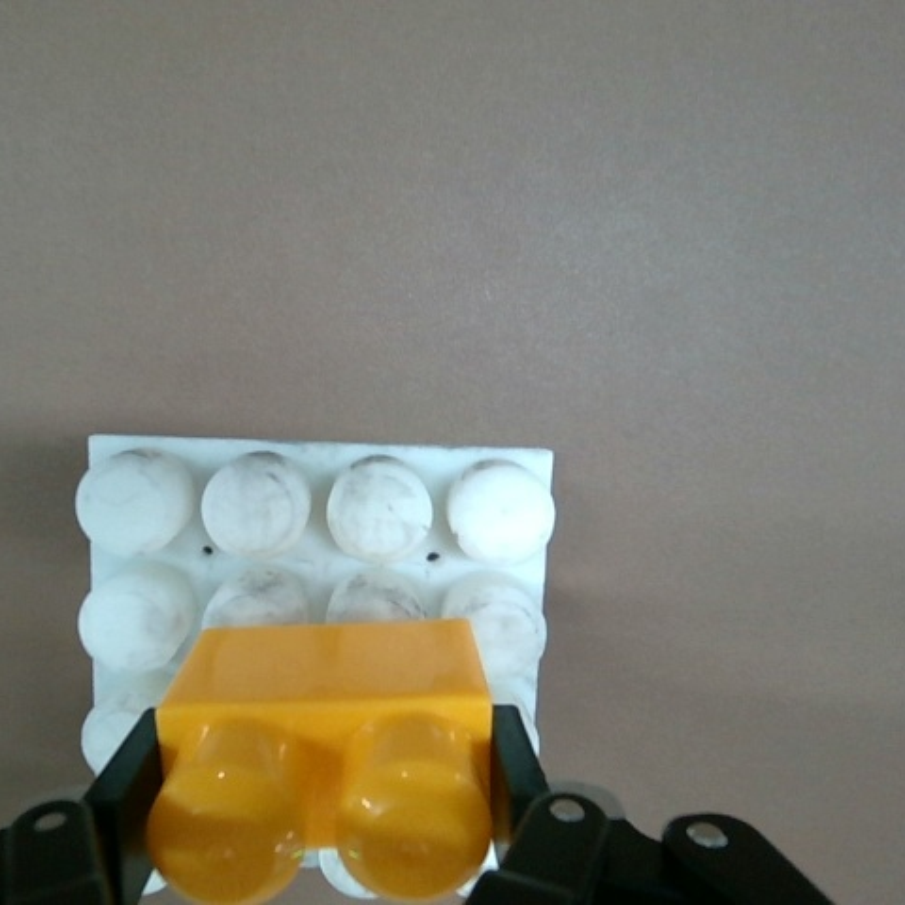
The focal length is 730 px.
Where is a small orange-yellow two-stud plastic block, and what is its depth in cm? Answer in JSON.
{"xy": [312, 736], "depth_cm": 13.3}
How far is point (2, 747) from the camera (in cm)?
21.0
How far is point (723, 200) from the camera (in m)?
0.190
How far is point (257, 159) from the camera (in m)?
0.187
